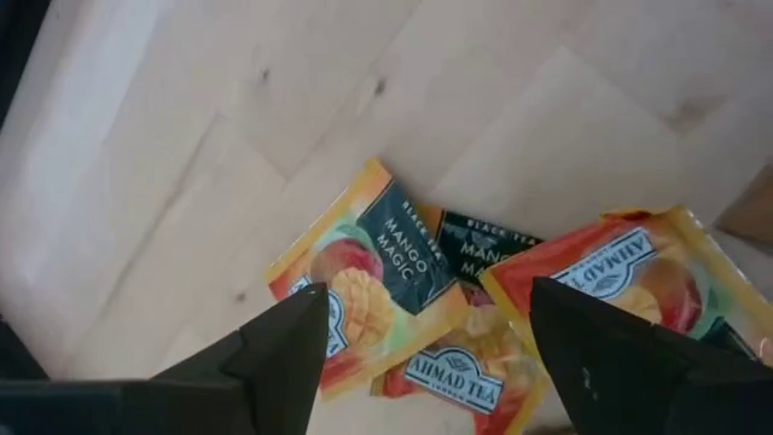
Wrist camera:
Lining my fingers up with the small packet at pixel column 366, row 251 takes a sideways move of 1.9 cm left.
Looking down the gripper's axis, the fingertips are behind the small packet at pixel column 366, row 251 by 3.6 cm.
